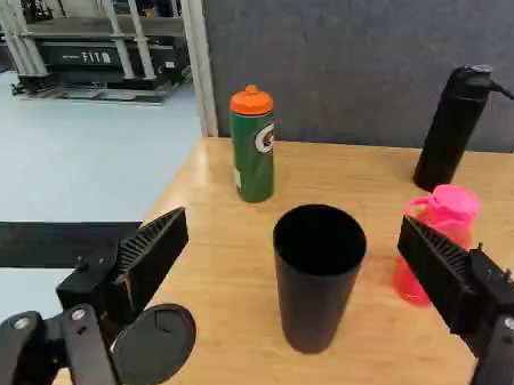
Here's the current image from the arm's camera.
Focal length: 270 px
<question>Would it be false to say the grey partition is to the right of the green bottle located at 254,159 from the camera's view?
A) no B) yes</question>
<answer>A</answer>
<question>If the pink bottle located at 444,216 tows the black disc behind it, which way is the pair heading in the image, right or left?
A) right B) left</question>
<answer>A</answer>
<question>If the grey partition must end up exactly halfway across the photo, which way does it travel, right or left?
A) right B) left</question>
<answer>B</answer>
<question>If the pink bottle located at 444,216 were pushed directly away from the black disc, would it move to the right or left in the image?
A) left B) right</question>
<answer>B</answer>
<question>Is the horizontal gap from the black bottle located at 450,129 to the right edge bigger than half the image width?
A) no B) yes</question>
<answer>A</answer>
